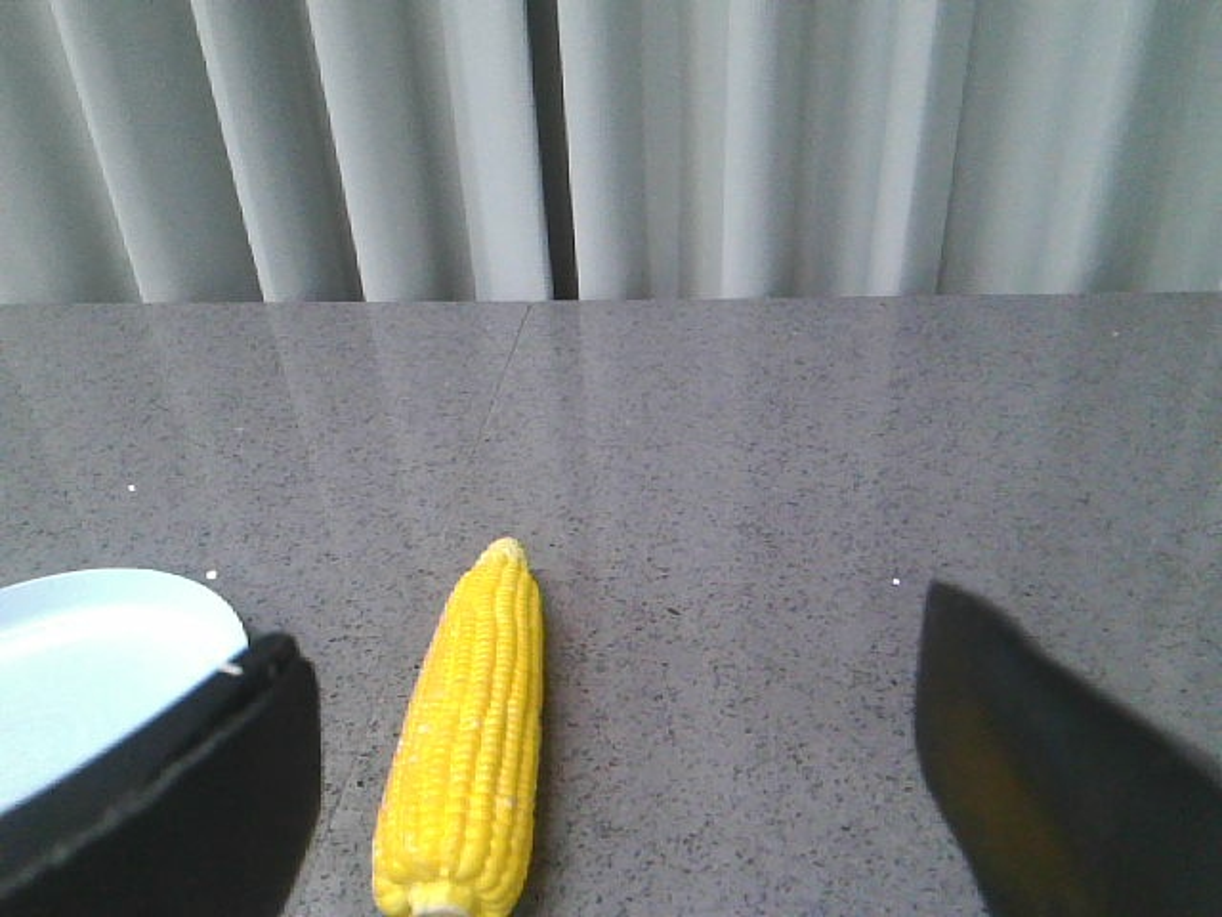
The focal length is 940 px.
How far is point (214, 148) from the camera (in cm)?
74.2
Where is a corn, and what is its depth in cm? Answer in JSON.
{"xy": [463, 736], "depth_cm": 32.0}
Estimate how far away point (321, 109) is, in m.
0.72
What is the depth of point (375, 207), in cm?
73.9
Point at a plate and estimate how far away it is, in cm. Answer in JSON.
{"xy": [84, 667], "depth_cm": 41.7}
